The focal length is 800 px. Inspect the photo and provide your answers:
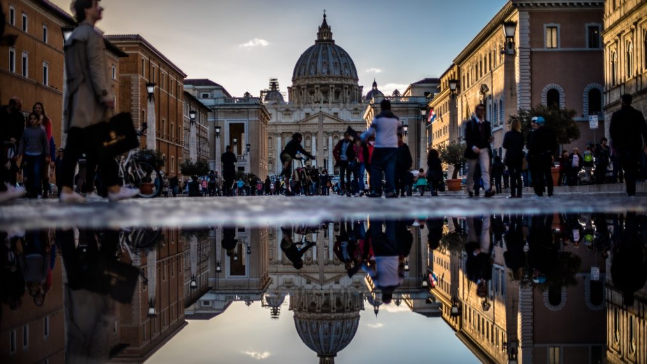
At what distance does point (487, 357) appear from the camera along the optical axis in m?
2.12

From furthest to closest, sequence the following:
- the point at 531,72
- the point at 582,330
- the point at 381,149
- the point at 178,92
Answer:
the point at 178,92
the point at 531,72
the point at 381,149
the point at 582,330

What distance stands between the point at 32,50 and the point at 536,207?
32.2 m

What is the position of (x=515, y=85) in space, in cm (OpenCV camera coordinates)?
(1127, -568, 4675)

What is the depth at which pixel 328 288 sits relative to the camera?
10.1 feet

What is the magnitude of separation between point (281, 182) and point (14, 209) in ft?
149

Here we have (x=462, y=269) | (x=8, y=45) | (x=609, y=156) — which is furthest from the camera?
(x=609, y=156)

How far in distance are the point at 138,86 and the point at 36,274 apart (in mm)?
51426

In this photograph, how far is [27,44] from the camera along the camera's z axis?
36.0 metres

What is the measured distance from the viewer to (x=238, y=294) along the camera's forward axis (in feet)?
10.9

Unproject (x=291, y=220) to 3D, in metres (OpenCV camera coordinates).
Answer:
(-0.34, 0.42, 8.59)

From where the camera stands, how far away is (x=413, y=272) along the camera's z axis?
3953 millimetres

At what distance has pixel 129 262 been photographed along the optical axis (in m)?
4.27

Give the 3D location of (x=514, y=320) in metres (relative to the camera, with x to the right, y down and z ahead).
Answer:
(0.64, 0.47, 2.68)

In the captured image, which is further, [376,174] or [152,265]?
[376,174]

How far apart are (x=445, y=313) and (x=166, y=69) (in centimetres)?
6245

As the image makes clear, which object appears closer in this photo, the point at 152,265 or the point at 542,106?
the point at 152,265

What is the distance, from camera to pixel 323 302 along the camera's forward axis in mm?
2742

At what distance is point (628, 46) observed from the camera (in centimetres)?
3469

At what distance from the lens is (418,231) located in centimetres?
669

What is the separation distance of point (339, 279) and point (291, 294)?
1.10 feet

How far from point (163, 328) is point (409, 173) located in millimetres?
24567
